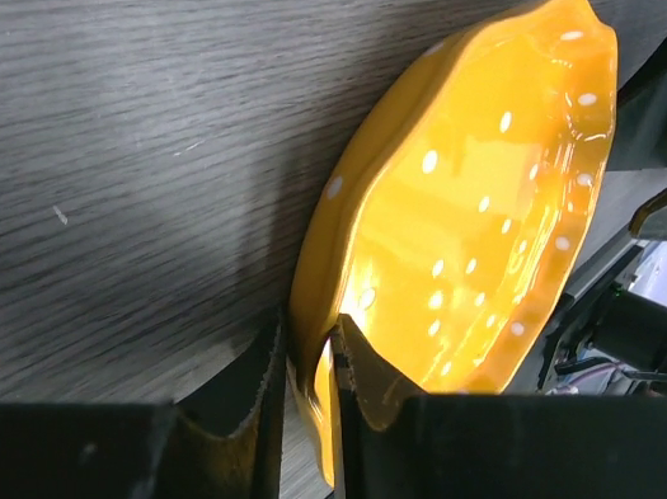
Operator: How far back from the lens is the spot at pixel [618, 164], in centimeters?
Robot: 26.1 cm from the camera.
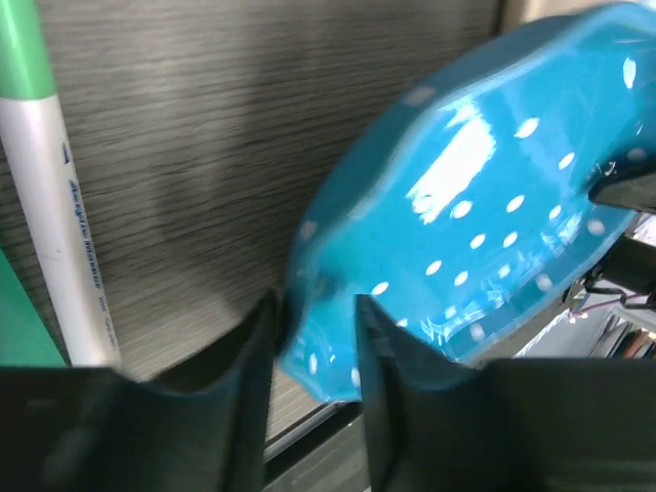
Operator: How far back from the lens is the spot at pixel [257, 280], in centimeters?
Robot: 16.3 cm from the camera.
